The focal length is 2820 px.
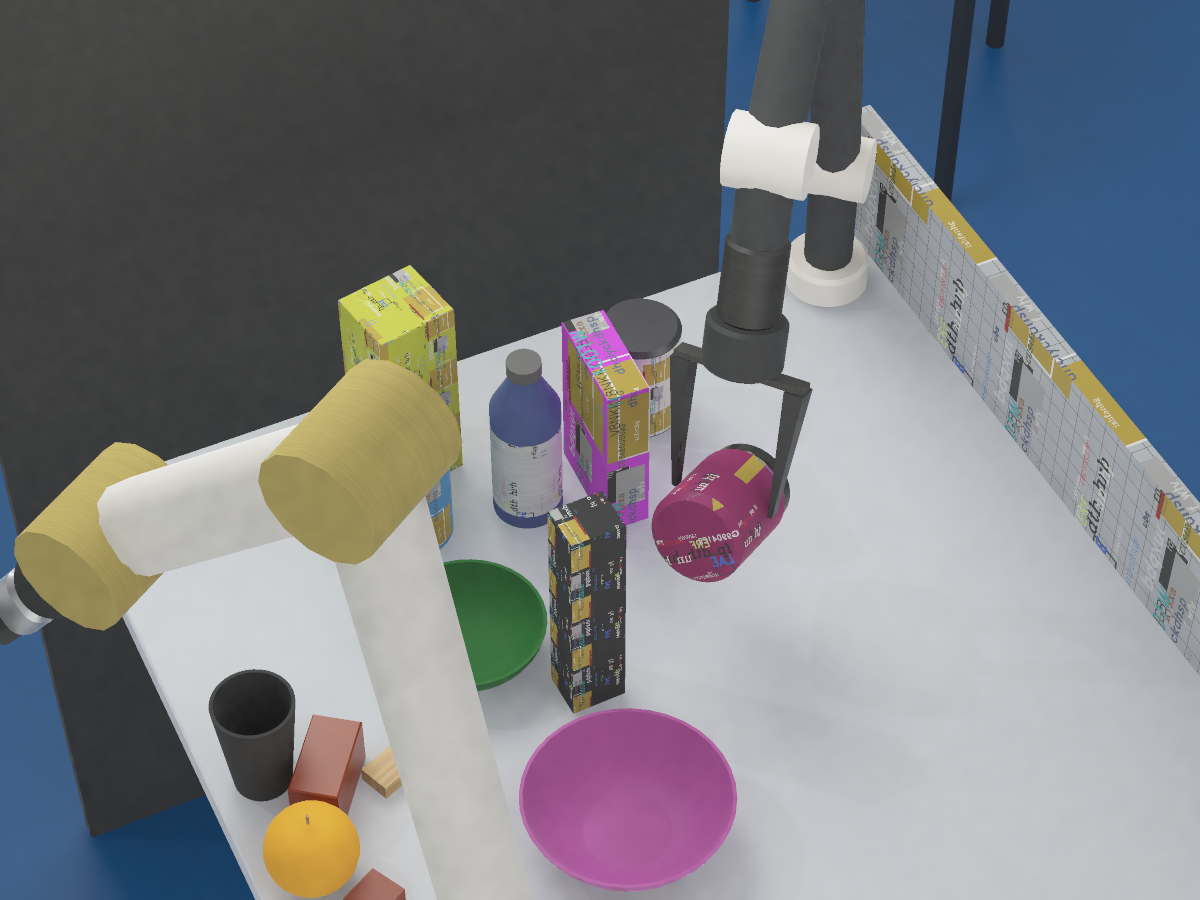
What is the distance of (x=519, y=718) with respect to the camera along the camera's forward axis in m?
2.310

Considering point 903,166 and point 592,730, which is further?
point 903,166

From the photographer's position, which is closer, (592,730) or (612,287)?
(592,730)

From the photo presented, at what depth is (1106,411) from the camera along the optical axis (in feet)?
7.711

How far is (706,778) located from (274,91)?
826 millimetres

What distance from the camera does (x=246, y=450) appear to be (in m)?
1.640

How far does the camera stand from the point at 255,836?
2232 millimetres

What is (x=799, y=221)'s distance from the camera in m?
4.022

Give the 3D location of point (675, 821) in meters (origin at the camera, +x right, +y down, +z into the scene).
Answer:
(0.060, 0.294, 2.236)

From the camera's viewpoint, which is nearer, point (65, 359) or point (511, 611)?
point (511, 611)

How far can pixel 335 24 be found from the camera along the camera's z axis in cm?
262.9

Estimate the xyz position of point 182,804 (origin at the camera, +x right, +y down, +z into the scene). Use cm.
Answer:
(-49.5, 42.0, 334.7)

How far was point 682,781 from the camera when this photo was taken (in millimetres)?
2249

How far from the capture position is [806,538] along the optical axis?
8.002 ft

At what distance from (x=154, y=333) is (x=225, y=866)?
77.5 cm

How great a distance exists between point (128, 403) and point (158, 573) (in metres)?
1.140

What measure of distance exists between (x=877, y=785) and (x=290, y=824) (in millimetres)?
472
